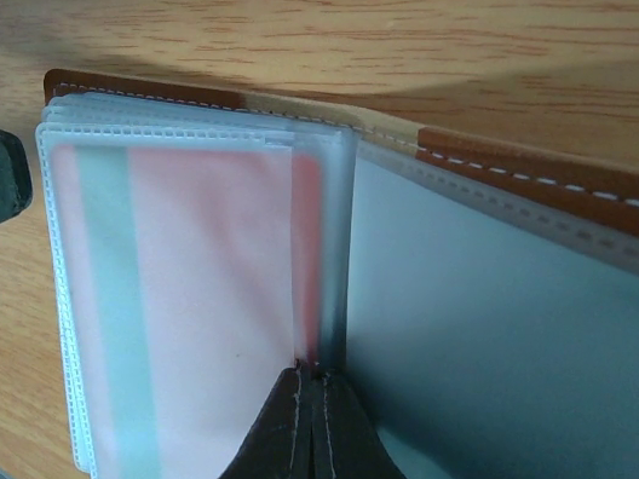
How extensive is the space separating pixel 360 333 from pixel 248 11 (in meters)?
0.064

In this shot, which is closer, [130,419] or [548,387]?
[548,387]

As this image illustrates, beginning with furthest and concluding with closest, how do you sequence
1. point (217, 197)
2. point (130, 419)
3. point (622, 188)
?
1. point (130, 419)
2. point (217, 197)
3. point (622, 188)

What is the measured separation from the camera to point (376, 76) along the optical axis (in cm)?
8.1

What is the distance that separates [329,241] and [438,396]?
0.032 meters

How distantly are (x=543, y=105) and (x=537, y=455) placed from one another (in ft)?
0.177

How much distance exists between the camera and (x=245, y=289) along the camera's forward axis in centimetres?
9.0

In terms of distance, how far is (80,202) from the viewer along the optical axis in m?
0.092

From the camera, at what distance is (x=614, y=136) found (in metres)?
0.067

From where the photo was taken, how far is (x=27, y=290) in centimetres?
15.3

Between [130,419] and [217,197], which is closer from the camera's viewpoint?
[217,197]

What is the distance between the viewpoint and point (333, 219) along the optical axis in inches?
3.19

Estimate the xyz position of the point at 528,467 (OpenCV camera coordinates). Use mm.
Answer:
(33, 36, 77)

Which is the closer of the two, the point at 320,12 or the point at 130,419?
the point at 320,12

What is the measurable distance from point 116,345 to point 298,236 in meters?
0.050

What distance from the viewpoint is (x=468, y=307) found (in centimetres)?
7.4

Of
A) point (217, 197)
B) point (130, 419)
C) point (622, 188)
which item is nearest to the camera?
point (622, 188)

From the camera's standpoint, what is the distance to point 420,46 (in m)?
0.076

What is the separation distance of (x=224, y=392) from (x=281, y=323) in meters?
0.022

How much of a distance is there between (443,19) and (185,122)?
0.047m

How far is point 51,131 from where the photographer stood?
0.289ft

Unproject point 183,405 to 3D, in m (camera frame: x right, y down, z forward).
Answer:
(-0.029, 0.036, 0.103)

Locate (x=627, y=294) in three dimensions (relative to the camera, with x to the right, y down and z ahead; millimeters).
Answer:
(42, 7, 65)
